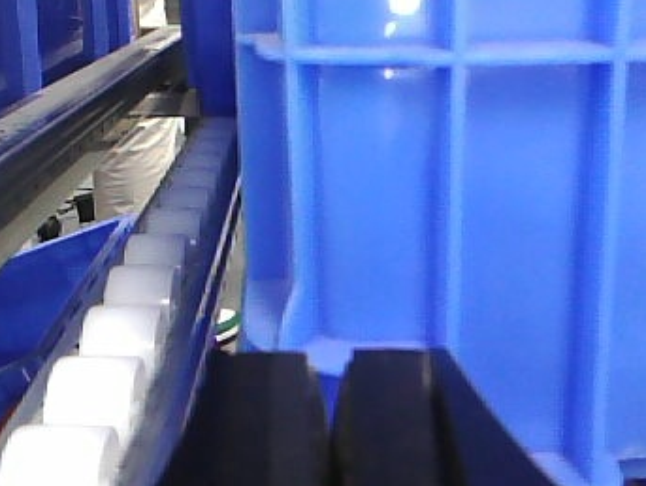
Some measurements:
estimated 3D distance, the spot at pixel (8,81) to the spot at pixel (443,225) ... 38.4 centimeters.
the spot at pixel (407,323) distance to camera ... 21.5 centimeters.
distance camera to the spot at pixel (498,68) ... 18.7 centimeters.
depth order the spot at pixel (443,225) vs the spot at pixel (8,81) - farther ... The spot at pixel (8,81).
